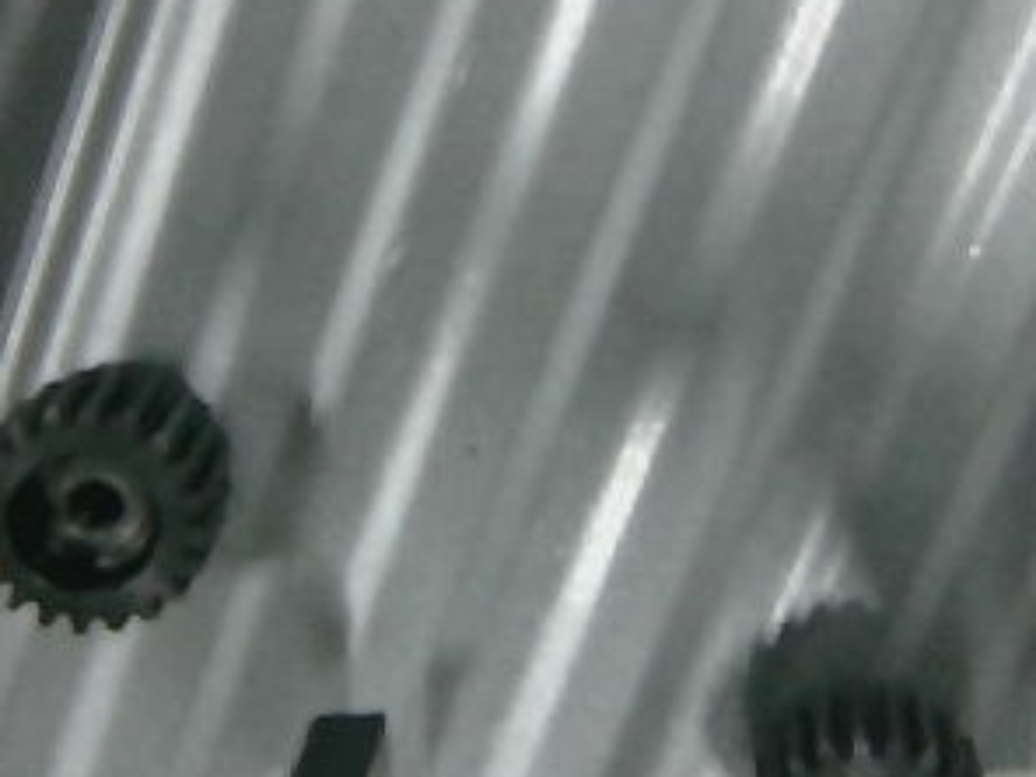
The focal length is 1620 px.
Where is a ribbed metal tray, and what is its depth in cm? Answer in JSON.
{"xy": [792, 8], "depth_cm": 14.4}
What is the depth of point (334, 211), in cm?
14.8
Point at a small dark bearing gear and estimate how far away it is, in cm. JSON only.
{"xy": [103, 481], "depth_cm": 14.3}
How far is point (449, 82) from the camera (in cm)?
14.5
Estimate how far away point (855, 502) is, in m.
0.15
